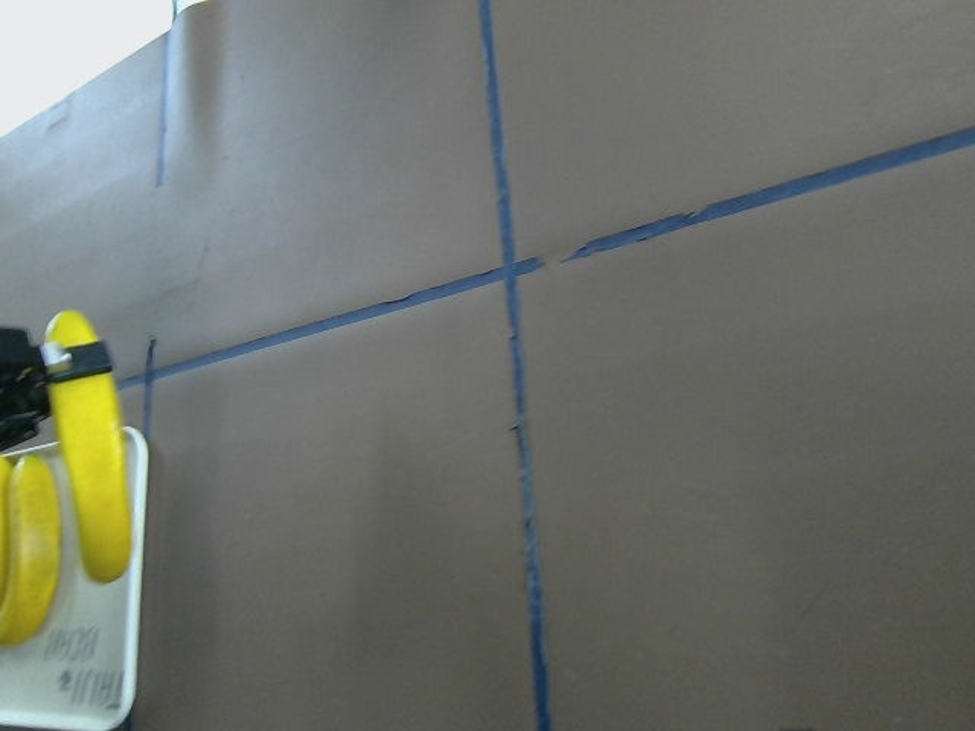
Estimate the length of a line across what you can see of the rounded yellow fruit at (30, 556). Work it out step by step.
True size: about 17.9 cm
Endpoints: (30, 456), (30, 637)
Size in the image = 637 - 456 = 181 px
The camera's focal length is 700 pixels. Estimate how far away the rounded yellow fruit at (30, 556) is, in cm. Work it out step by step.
Distance from the camera = focal length * true size / size in the image = 700 * 17.9 / 181 = 69.2 cm
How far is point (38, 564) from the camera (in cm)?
68.4
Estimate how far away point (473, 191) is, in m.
0.534
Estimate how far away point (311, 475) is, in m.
0.560
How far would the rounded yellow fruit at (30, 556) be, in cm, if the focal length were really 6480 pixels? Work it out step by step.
Distance from the camera = focal length * true size / size in the image = 6480 * 17.9 / 181 = 640.8 cm
